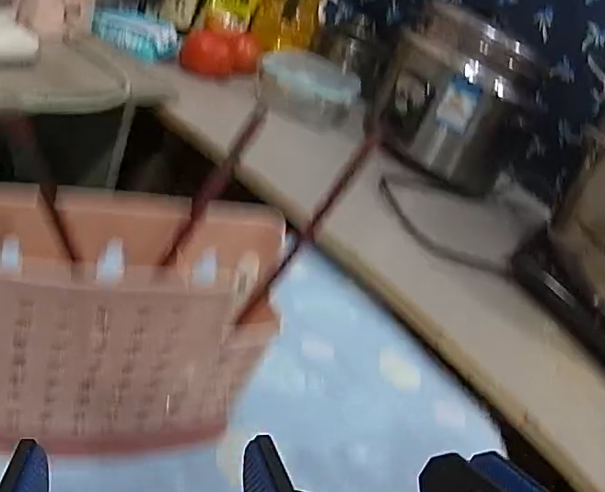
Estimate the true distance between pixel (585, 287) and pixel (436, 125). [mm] 316 millimeters.
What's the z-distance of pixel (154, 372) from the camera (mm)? 292 millimeters.
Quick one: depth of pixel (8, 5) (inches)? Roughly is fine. 24 inches.
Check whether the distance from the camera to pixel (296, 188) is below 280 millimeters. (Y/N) N.
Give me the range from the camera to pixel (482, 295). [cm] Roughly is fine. 65 centimeters.
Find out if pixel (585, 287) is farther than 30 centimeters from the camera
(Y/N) Y.
